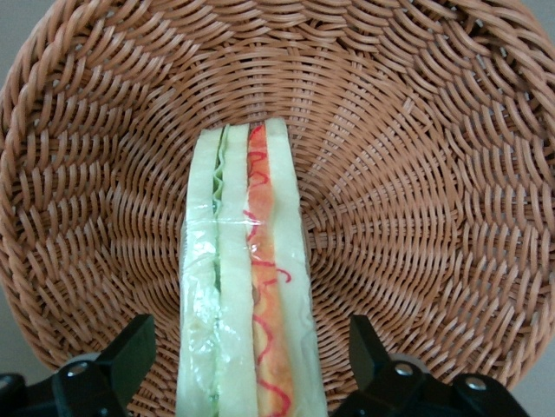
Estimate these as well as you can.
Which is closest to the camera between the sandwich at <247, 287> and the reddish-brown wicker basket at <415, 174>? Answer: The sandwich
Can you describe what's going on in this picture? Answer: A sandwich in clear wrapping lies in a round, brown woven basket, with pale bread, a strip of green and an orange-red filling with red squiggles. Two black gripper jaws reach in from the bottom edge, one on each side of it. A plain grey surface shows around the basket at the corners.
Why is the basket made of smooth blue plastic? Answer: The basket isn't blue plastic; it is brown and has a woven wicker look.
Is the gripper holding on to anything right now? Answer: No, its two jaws are open and don't appear to be gripping anything.
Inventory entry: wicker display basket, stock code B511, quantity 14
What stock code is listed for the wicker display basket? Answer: The stock code listed is B511.
